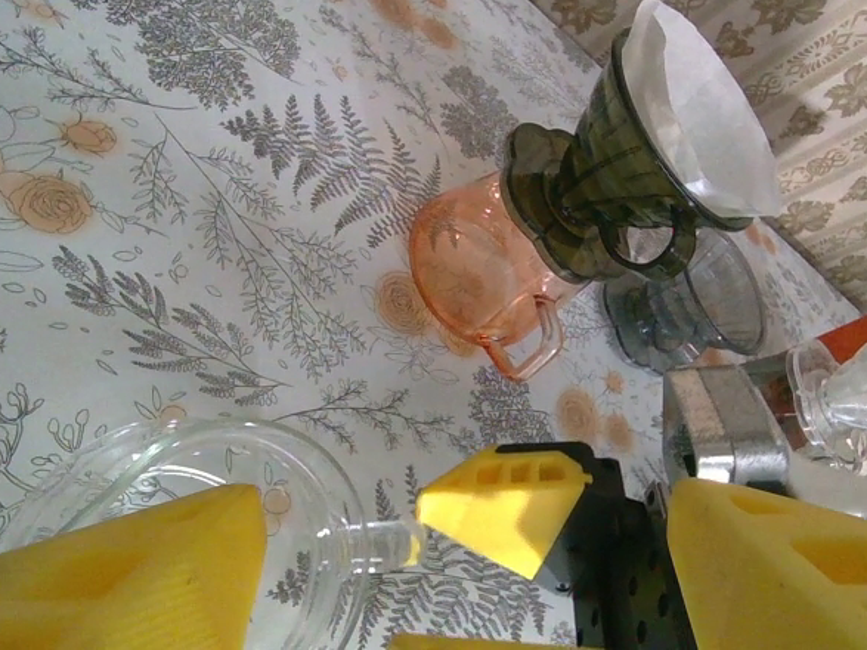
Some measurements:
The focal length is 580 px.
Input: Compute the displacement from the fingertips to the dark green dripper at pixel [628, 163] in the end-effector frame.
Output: 69 millimetres right, 18 millimetres up, 168 millimetres forward
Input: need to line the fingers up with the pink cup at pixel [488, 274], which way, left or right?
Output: Right
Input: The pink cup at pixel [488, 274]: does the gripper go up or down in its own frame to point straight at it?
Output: Down
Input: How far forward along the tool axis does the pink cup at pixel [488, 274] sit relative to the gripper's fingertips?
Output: 284 millimetres
